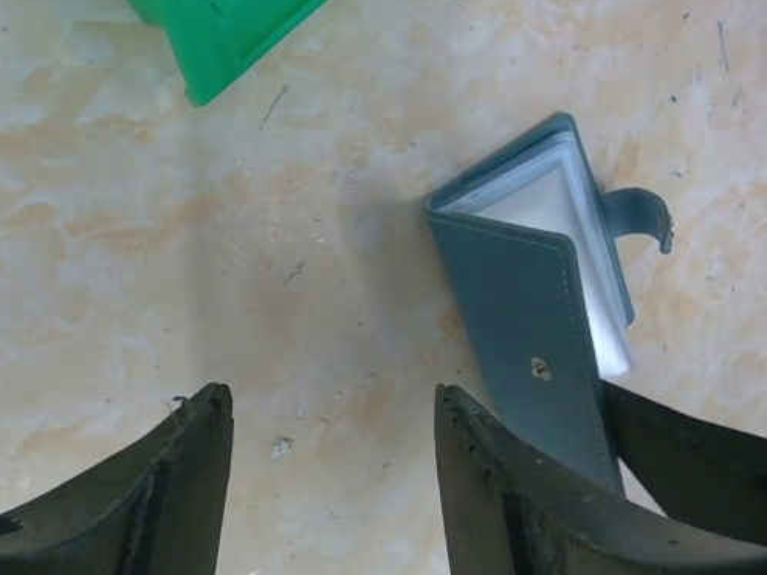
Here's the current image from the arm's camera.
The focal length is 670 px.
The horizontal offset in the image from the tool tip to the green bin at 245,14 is 0.023m left.
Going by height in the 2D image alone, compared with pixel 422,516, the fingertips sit higher.
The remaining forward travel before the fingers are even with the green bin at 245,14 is 0.090m.
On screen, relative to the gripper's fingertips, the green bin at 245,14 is higher.
